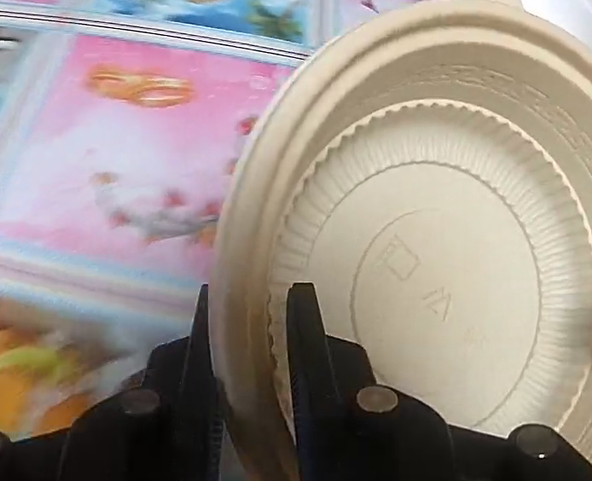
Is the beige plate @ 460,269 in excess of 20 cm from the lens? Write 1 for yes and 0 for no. 0
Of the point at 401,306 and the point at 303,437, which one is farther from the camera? point at 401,306
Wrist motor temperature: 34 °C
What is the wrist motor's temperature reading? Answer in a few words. 34 °C
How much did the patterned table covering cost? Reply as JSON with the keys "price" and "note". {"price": null, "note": "The photo doesn't show what the table covering cost."}
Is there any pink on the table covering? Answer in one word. Yes
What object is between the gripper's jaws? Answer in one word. Plate
